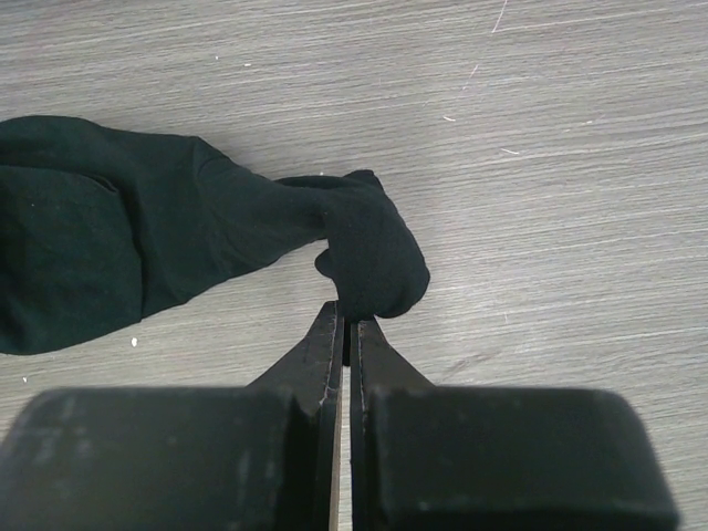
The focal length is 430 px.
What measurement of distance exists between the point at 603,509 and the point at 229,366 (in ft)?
0.956

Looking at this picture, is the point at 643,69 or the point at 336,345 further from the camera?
the point at 643,69

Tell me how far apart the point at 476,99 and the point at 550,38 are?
0.067 m

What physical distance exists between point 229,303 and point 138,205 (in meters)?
0.085

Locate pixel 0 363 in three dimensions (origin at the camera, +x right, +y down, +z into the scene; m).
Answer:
(-0.244, 0.068, 0.294)

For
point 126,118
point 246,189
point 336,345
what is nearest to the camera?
point 336,345

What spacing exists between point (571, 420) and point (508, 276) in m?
0.280

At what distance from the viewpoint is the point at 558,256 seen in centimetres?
29.9

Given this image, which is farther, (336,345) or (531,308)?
(531,308)

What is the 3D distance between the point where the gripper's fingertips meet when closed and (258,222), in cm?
10.3

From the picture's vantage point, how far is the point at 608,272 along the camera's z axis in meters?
0.299

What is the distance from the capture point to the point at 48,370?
0.295 metres

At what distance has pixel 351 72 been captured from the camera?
0.969ft

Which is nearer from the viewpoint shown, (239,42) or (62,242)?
(62,242)

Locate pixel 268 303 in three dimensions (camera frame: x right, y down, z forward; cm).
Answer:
(-6.0, 2.6, 29.6)

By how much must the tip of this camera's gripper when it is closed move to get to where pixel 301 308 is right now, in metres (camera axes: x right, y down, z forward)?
(-0.034, 0.012, 0.147)

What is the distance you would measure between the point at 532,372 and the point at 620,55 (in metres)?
0.228

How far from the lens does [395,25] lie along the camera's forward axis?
0.969 feet

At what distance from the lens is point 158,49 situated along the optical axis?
0.293 meters

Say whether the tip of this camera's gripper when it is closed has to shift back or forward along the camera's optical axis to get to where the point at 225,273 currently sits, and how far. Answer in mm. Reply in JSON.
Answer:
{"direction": "forward", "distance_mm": 127}

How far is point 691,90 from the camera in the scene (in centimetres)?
29.8

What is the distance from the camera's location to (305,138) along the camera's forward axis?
296 millimetres

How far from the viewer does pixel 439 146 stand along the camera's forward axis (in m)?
0.297

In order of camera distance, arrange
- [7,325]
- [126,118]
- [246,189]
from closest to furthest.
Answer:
[246,189]
[7,325]
[126,118]

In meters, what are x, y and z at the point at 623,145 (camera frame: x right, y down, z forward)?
(0.186, -0.083, 0.298)

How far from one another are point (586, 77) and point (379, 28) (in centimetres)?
14.7

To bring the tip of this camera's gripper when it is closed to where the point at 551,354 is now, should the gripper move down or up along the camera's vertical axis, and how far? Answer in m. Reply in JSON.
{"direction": "down", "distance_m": 0.044}
